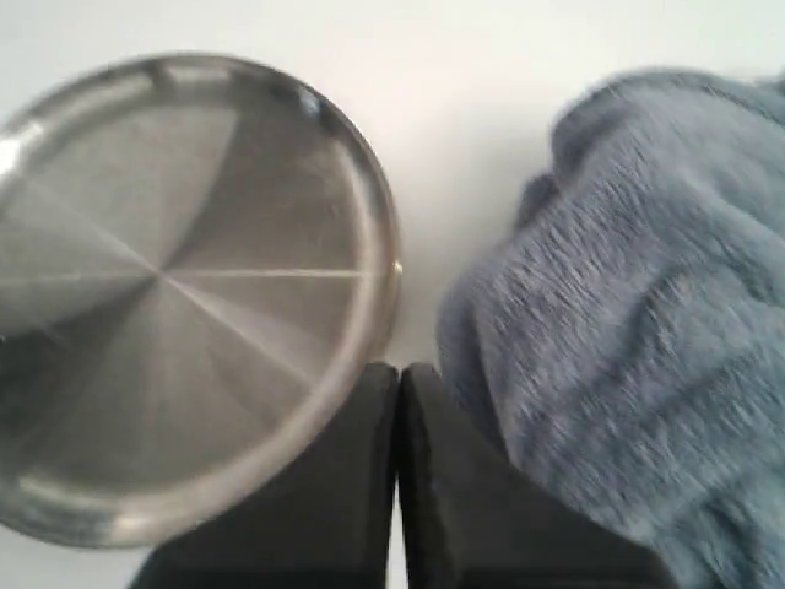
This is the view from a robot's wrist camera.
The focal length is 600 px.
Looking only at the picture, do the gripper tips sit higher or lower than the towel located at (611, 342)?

Lower

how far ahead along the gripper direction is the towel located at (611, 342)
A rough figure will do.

About 7 cm

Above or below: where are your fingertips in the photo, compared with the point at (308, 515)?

Above

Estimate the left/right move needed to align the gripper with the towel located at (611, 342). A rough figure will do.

7 cm to the right

